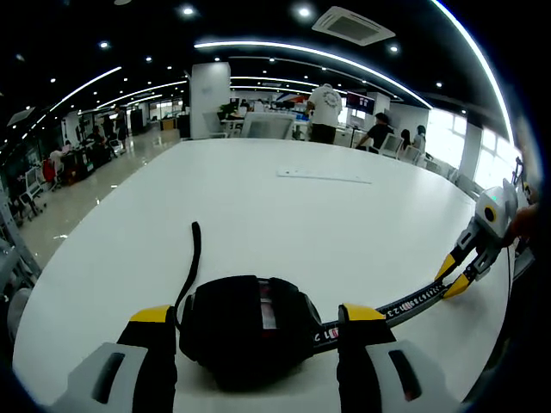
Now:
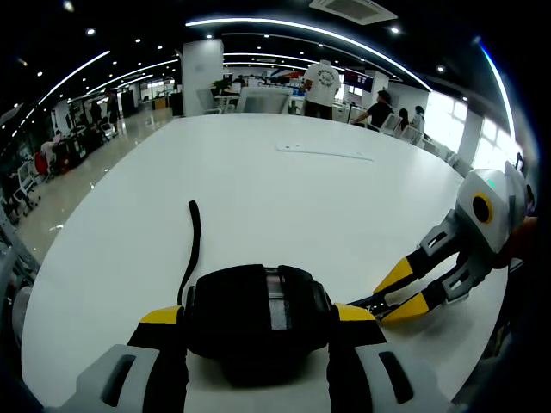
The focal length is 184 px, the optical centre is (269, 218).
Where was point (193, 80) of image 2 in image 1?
[200, 102]
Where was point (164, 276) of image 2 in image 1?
[163, 288]
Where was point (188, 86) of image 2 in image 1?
[196, 108]
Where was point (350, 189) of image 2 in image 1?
[348, 212]
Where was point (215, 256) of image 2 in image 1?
[213, 273]
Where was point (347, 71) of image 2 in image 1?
[349, 94]
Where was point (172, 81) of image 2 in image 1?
[180, 102]
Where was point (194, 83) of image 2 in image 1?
[201, 105]
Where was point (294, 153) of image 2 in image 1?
[294, 178]
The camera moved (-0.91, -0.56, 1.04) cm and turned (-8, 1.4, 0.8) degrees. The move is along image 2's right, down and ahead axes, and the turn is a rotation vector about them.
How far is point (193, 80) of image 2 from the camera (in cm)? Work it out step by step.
Match in image 1: (200, 102)
Lens distortion: too large to triangulate
Depth by eye ≈ 352.6 cm
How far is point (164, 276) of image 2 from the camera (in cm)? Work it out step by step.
Match in image 1: (163, 288)
Lens distortion: too large to triangulate
Depth by eye ≈ 16.3 cm
